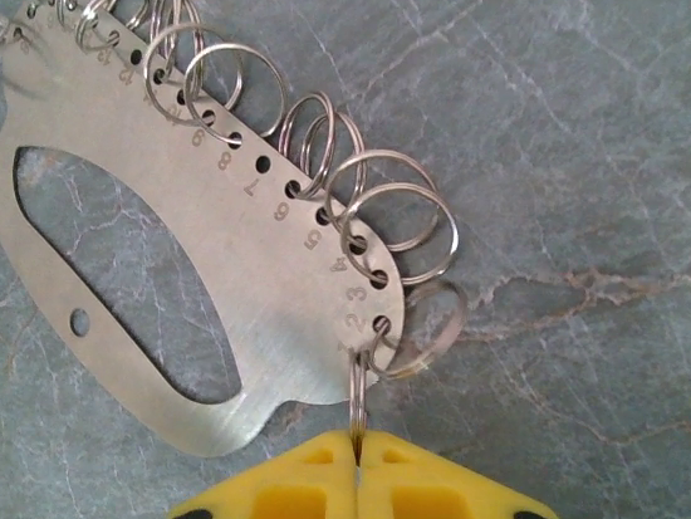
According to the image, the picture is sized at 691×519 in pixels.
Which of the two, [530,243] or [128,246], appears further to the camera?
[128,246]

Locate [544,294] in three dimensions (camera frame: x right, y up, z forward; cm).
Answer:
(3.8, -0.7, 9.2)

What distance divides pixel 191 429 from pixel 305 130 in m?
0.080

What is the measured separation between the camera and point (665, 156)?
84mm

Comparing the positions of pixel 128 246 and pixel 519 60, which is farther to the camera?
pixel 128 246

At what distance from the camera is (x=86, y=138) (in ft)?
0.462

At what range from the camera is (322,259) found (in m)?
0.109

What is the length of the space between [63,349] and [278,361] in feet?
0.242

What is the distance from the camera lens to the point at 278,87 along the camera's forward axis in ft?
0.382

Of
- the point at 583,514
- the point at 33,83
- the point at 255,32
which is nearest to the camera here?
the point at 583,514

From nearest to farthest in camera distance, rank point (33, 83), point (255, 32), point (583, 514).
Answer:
point (583, 514) → point (255, 32) → point (33, 83)

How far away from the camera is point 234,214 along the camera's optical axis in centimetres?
11.9

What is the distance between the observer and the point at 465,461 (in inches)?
3.83

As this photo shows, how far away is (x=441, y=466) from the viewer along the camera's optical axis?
0.075 metres

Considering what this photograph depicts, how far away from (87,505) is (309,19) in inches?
5.68

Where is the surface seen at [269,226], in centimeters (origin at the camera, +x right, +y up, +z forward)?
(-1.8, 0.8, 11.5)

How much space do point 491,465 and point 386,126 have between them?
73mm

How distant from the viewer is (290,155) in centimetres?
11.5

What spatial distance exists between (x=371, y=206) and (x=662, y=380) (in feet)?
0.211

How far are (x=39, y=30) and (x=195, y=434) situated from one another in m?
0.127

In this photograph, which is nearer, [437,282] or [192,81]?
[437,282]

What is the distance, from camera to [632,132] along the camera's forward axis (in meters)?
0.086

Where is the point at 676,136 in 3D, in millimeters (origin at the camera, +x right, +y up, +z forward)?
(58, 22, 84)
